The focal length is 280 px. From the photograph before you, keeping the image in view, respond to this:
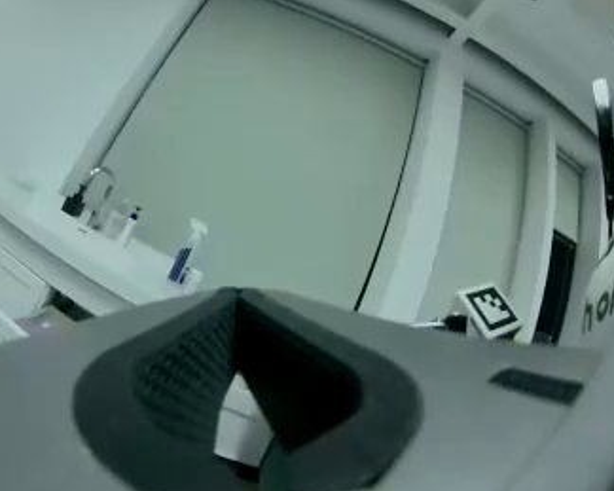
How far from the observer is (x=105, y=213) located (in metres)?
0.988

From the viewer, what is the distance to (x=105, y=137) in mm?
1113

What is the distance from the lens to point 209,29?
4.209 ft

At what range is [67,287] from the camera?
0.640m

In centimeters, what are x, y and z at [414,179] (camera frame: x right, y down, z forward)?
(58.0, -32.7, 151.5)

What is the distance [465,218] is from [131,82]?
81.40 inches

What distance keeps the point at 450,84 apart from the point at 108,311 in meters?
2.016

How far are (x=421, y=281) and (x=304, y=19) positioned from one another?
5.460 feet

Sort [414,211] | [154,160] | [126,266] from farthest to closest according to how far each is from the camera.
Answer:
[414,211] → [154,160] → [126,266]

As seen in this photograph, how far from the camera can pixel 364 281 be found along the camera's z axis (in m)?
1.587

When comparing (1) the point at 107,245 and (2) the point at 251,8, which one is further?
(2) the point at 251,8

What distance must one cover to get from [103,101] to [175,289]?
974 millimetres

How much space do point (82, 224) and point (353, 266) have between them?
4.231 ft

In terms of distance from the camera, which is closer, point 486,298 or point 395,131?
point 486,298

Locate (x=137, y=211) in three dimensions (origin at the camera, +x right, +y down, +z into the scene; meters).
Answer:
(-0.678, -0.106, 1.029)

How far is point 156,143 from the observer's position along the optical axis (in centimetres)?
124.7

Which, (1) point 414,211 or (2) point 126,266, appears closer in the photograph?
(2) point 126,266

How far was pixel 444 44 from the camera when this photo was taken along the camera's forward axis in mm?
1527

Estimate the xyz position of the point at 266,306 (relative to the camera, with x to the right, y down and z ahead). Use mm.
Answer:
(-14, 21, 103)

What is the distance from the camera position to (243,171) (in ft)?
4.530

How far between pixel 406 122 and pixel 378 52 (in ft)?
1.670

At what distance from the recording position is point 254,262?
1.421 m

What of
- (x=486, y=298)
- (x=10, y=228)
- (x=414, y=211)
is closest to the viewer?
(x=486, y=298)
